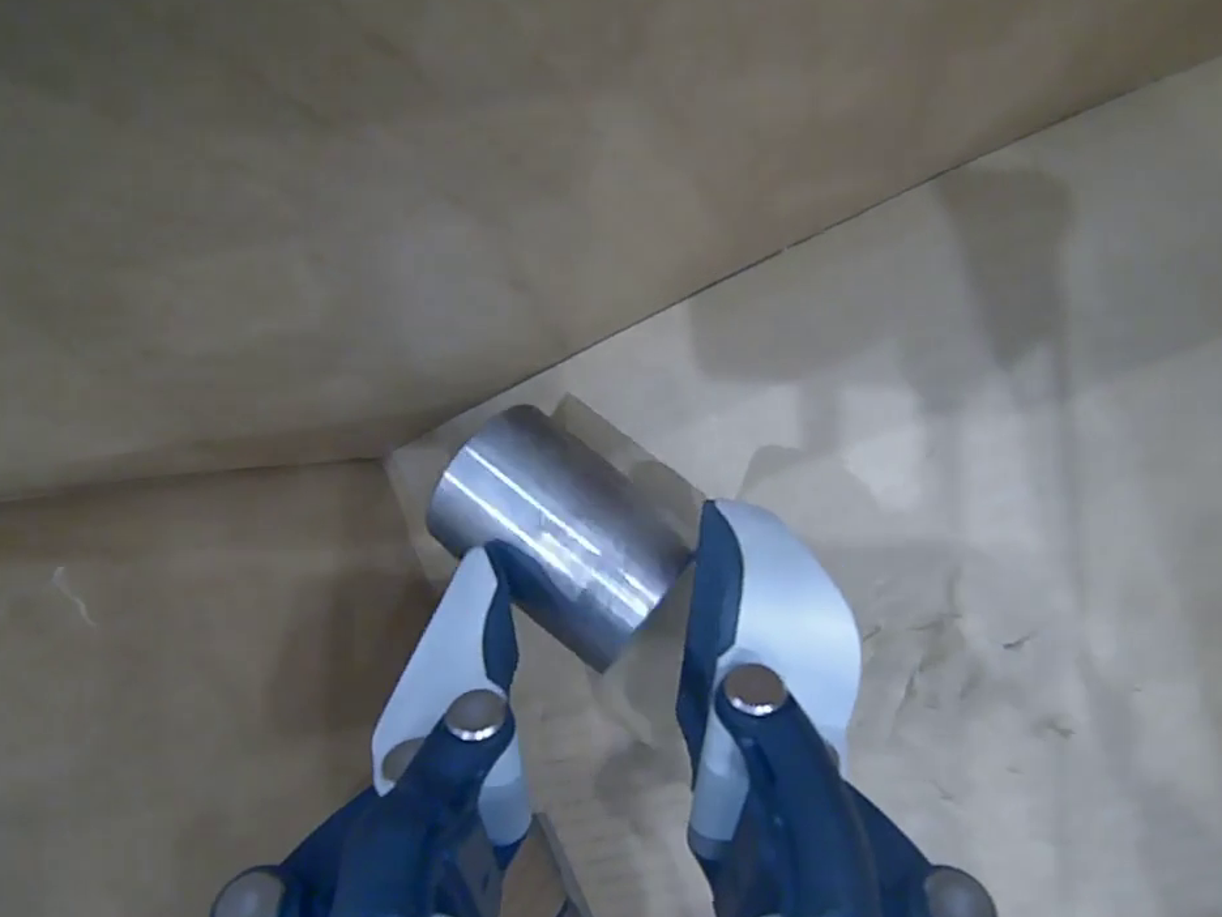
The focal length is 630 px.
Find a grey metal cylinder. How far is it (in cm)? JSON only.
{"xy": [586, 551], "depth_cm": 13.4}
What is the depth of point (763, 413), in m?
0.15
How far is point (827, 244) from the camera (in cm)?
14.3
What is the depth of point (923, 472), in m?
0.14
